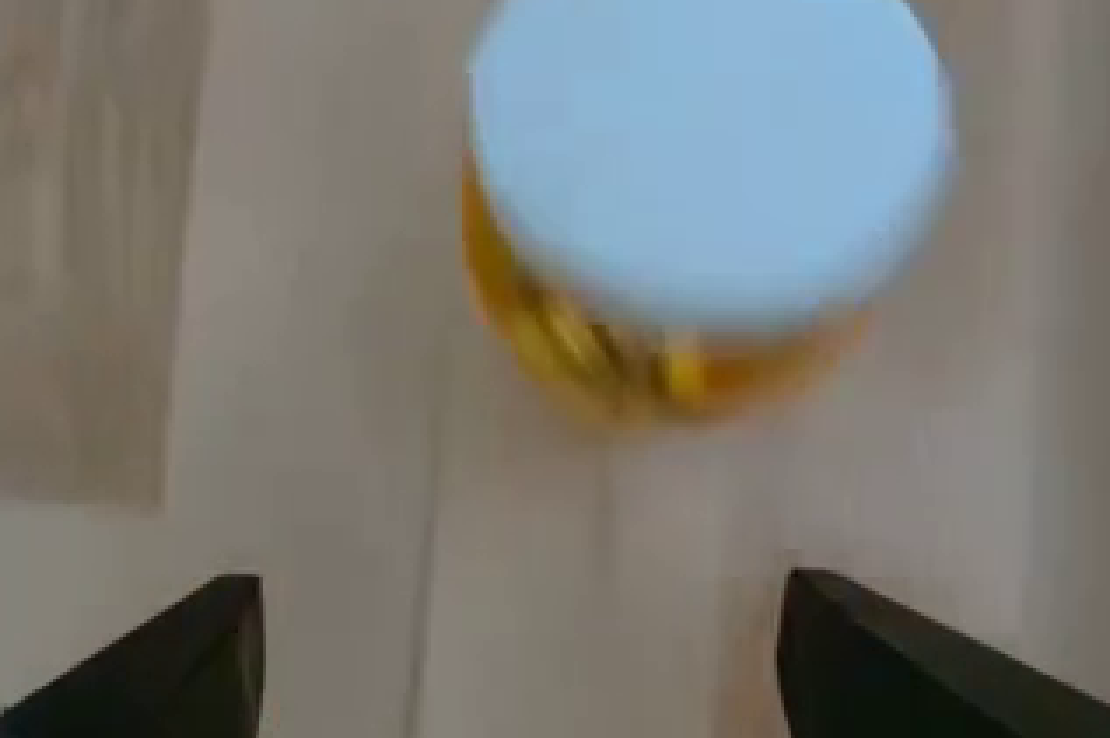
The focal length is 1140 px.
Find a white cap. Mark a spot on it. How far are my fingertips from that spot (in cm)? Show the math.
Where the fingertips would meet: pixel (531, 623), depth ≈ 10.9 cm
White cap: pixel (705, 71), depth ≈ 10.4 cm
Forward = object depth - fingertip depth = 10.4 - 10.9 = -0.5 cm
Right of the fingertips ≈ 1.6 cm
Down from the fingertips ≈ -5.2 cm
Straight-line distance = sqrt(forward^2 + right^2 + down^2) = sqrt((-0.5)^2 + 1.6^2 + (-5.2)^2) = 5.5 cm
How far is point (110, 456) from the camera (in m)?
0.179
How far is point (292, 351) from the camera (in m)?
0.176
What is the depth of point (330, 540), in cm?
17.4
